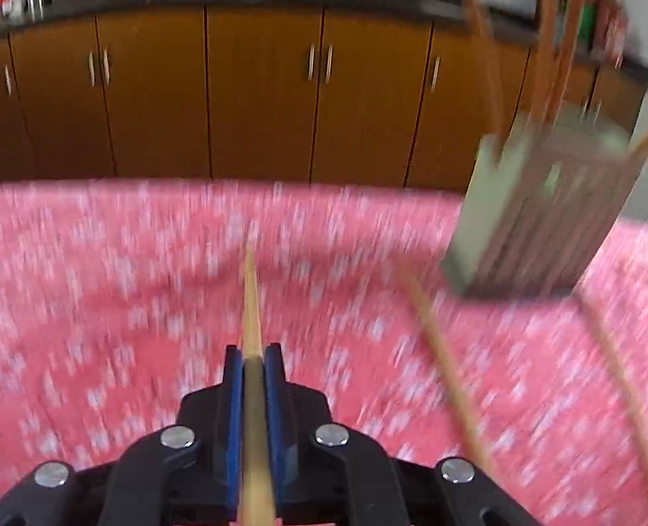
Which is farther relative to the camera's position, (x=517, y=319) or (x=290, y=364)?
(x=517, y=319)

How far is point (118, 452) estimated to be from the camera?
0.175 metres

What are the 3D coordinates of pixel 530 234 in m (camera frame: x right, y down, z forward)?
(0.148, -0.019, 0.263)

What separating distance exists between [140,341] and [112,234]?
0.395ft

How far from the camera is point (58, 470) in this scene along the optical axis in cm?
5.7

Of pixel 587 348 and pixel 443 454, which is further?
pixel 587 348

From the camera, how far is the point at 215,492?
0.213 ft

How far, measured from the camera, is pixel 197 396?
0.092m

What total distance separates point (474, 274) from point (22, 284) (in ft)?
1.114

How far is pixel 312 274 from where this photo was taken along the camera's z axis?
303 millimetres

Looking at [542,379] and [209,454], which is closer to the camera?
[209,454]

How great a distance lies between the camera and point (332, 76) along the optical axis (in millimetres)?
1279

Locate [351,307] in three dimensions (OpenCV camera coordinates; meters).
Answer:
(0.020, 0.031, 0.284)

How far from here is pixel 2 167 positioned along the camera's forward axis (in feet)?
4.277

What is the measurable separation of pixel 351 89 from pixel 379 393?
1.275 m

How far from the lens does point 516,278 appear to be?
292 mm

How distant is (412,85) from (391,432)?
4.422 feet

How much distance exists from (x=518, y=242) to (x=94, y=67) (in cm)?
141.9

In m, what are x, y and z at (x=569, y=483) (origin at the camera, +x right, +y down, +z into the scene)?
(0.158, 0.132, 0.191)

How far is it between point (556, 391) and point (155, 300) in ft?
0.947

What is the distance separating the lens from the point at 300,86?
129.0cm

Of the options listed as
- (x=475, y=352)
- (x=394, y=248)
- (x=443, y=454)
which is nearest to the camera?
(x=443, y=454)

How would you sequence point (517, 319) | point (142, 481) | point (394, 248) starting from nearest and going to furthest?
point (142, 481) → point (517, 319) → point (394, 248)
